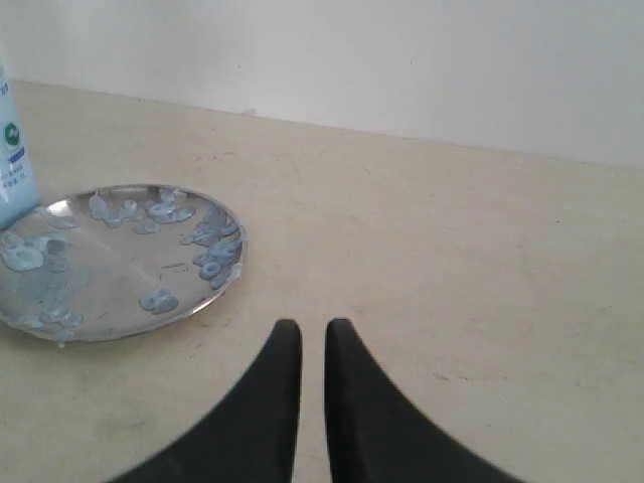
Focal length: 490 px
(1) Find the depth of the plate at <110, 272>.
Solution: Roughly 0.406 m.
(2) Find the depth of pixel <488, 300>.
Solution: Roughly 0.415 m.
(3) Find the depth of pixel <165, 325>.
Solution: Roughly 0.355 m.
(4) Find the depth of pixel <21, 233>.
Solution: Roughly 0.421 m.
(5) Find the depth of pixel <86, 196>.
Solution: Roughly 0.469 m.
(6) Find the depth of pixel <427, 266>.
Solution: Roughly 0.448 m.
